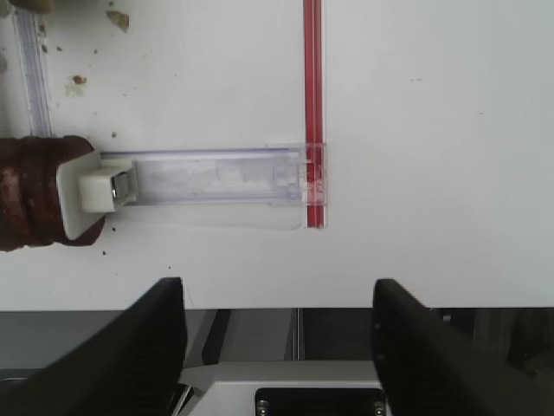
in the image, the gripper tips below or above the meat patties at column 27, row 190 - Below.
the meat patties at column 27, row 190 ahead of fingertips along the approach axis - 9.8 centimetres.
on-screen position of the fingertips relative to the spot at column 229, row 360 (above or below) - Above.
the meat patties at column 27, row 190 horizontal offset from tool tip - 12.3 centimetres to the left.
